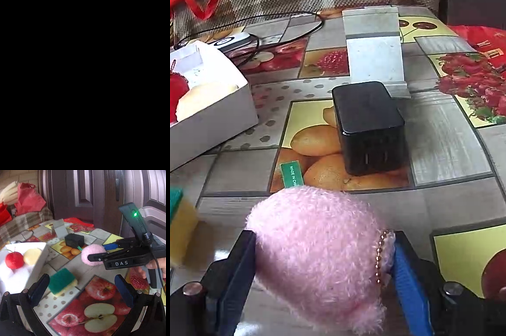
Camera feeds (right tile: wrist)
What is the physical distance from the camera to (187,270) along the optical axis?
0.463 feet

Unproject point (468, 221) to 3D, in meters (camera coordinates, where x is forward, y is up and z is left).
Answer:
(0.146, -0.031, -0.078)

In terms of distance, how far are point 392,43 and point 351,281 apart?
0.759 ft

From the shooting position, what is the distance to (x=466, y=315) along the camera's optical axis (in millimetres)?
63

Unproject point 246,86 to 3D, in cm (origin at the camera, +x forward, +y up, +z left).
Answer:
(20.9, 6.8, 7.6)

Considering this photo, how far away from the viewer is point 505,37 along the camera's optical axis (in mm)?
499

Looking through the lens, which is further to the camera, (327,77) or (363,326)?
(327,77)

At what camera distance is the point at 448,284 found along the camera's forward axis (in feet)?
0.25

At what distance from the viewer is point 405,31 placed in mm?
368

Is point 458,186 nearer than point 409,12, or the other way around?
point 458,186

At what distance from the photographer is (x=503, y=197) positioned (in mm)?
150

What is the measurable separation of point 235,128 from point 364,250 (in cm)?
17.3

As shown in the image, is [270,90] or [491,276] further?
[270,90]

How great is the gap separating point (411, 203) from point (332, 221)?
0.07 metres

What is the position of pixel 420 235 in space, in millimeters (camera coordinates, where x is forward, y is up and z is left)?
(146, -38, -47)

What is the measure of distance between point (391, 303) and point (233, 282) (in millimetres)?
79

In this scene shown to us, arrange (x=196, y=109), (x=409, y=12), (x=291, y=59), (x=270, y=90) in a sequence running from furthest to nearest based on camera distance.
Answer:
1. (x=409, y=12)
2. (x=291, y=59)
3. (x=270, y=90)
4. (x=196, y=109)

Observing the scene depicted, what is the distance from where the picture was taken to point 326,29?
0.41m

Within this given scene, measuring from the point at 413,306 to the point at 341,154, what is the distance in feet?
0.46

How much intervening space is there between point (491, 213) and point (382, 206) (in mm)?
69

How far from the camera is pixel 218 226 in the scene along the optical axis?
0.16 metres

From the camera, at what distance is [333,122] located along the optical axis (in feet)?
0.77

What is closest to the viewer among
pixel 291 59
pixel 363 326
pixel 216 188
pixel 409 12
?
pixel 363 326
